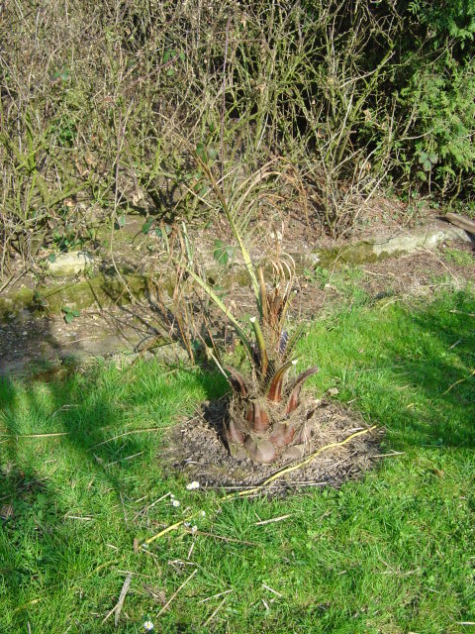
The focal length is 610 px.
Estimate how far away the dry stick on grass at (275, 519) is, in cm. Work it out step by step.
Edges: (254, 525), (292, 516)
Physical size: about 20.5 cm
Size in the image = sqrt((292 - 254)^2 + (525 - 516)^2) = 39 px
Distance = focal length * physical size / size in the image = 610 * 20.5 / 39 = 320.6 cm
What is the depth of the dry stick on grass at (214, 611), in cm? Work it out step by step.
Edges: (227, 595), (203, 626)
Physical size: about 17.6 cm
Size in the image = sqrt((227 - 203)^2 + (626 - 595)^2) = 39 px
Distance = focal length * physical size / size in the image = 610 * 17.6 / 39 = 275.3 cm
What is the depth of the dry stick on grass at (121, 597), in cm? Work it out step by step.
Edges: (131, 572), (104, 623)
Physical size: about 25.5 cm
Size in the image = sqrt((131 - 104)^2 + (623 - 572)^2) = 58 px
Distance = focal length * physical size / size in the image = 610 * 25.5 / 58 = 268.2 cm
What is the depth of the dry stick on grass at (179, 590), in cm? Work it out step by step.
Edges: (197, 569), (156, 617)
Physical size: about 28.9 cm
Size in the image = sqrt((197 - 156)^2 + (617 - 569)^2) = 63 px
Distance = focal length * physical size / size in the image = 610 * 28.9 / 63 = 279.8 cm
